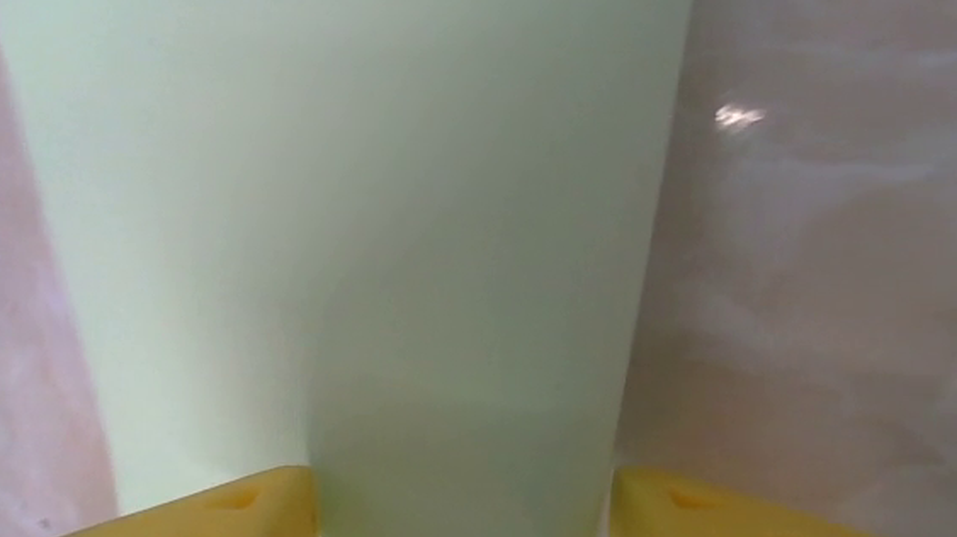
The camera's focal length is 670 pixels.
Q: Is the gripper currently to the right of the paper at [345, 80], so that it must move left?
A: yes
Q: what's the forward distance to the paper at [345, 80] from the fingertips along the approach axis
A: about 29 mm
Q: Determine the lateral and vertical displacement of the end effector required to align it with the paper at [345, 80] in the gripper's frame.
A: left by 17 mm, up by 52 mm
